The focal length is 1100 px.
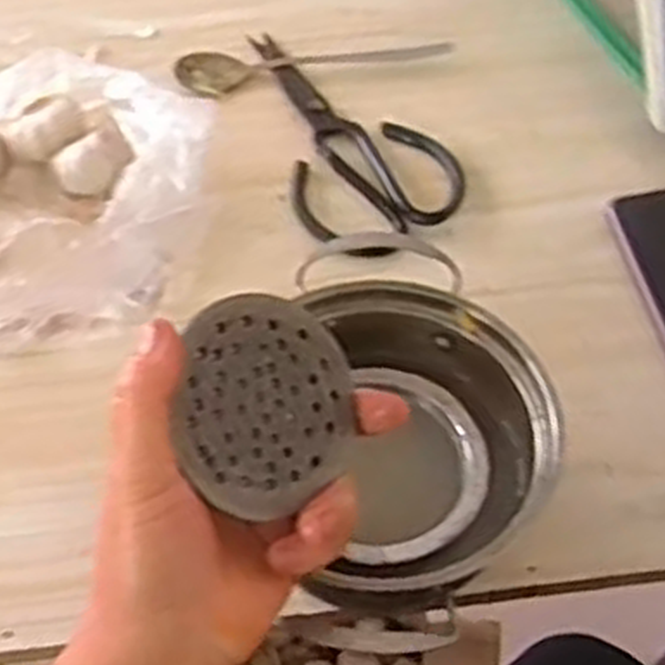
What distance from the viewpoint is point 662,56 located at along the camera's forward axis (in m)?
0.683

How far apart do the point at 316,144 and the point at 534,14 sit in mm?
193

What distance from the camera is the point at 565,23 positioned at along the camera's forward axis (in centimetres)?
76.6

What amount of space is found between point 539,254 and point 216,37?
0.276m

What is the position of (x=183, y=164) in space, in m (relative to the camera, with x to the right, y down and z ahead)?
(-0.084, -0.094, 0.619)

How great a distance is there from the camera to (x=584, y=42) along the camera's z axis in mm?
760

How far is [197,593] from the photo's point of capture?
0.378 metres

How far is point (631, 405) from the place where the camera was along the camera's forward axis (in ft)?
1.957

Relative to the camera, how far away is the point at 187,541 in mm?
376

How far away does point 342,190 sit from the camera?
26.69 inches

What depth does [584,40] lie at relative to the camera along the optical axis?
0.761 m

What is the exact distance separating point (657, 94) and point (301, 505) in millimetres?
405

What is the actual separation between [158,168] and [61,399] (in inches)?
5.46

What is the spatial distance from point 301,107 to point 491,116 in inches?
4.81

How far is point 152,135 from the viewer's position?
626 mm

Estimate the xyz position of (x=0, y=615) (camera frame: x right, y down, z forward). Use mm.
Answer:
(-162, 138, 525)

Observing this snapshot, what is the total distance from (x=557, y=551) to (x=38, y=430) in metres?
0.277

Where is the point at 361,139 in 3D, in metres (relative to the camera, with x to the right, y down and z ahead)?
(0.018, -0.121, 0.697)
